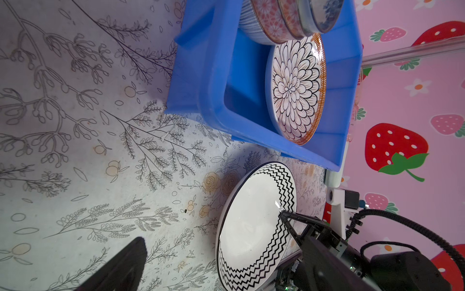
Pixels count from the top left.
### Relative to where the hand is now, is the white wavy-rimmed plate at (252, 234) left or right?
right

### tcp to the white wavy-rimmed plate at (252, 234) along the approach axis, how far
148 millimeters

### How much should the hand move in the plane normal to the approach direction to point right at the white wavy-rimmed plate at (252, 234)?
right by 54 millimeters, down by 178 millimeters

